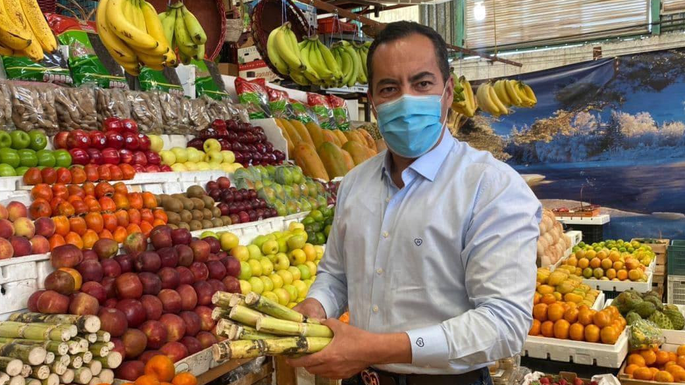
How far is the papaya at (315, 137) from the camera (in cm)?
599.6
